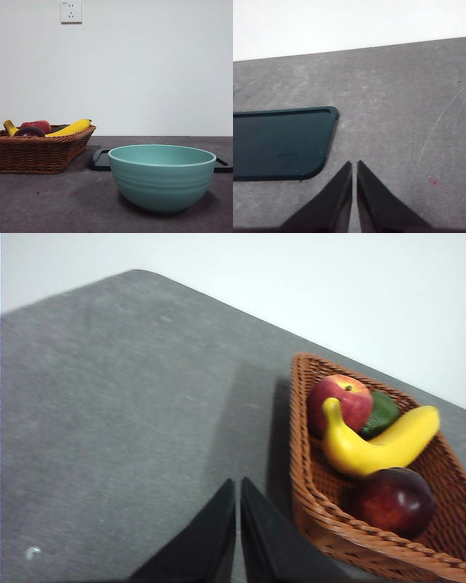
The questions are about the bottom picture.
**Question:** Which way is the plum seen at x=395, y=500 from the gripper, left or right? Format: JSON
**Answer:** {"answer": "right"}

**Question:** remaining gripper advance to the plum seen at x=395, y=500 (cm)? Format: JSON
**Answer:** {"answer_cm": 10.9}

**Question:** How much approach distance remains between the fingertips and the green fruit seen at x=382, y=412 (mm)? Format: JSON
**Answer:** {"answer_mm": 258}

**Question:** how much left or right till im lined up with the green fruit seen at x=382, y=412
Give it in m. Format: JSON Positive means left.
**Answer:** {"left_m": -0.168}

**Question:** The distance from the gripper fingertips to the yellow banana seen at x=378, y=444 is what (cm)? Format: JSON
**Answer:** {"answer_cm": 25.7}

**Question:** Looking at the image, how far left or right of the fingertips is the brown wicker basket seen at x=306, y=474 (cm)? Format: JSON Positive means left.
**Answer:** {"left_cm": -4.8}

